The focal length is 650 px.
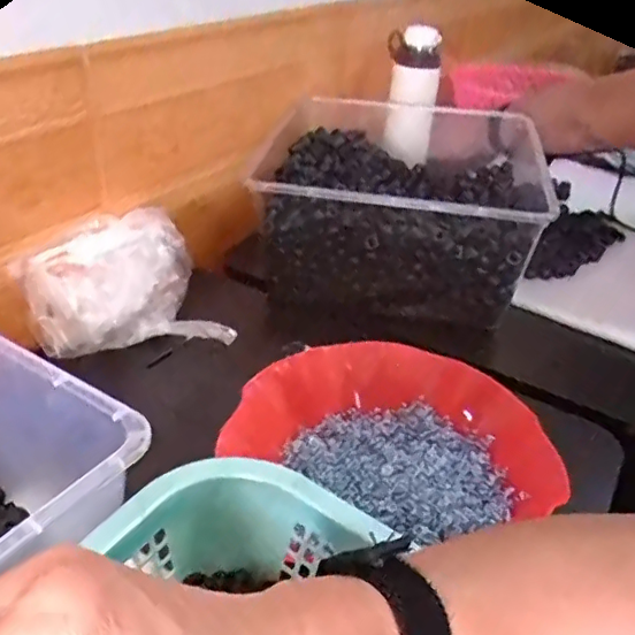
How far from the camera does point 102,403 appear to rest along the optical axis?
33.4 cm

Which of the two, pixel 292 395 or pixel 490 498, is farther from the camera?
pixel 292 395

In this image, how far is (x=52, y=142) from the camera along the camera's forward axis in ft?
1.805

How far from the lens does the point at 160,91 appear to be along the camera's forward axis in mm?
631

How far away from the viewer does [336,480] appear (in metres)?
0.471

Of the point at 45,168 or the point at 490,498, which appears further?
the point at 45,168

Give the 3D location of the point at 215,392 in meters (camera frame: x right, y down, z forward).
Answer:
(-0.093, 0.069, 0.590)

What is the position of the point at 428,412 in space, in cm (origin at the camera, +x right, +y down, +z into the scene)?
(9.0, 7.7, 52.4)

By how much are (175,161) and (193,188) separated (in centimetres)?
9.6

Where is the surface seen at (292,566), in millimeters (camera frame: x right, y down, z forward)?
(-14, 139, 362)

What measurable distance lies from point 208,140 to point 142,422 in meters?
0.484

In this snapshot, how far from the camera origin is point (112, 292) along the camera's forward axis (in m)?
0.584

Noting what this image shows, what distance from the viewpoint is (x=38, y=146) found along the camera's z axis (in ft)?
1.771

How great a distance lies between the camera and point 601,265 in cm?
84.7

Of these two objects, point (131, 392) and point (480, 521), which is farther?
point (131, 392)

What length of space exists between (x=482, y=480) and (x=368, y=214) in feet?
0.910

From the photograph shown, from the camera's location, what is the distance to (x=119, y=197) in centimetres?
63.2

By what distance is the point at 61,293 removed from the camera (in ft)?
1.833

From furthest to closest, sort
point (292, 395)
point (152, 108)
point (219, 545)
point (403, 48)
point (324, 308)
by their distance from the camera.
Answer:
point (403, 48), point (324, 308), point (152, 108), point (292, 395), point (219, 545)

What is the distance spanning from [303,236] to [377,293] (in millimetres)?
104

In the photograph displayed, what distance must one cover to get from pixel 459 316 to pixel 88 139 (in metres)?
0.409

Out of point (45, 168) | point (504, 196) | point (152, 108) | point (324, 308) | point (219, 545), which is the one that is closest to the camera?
point (219, 545)

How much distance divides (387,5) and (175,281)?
0.487 m
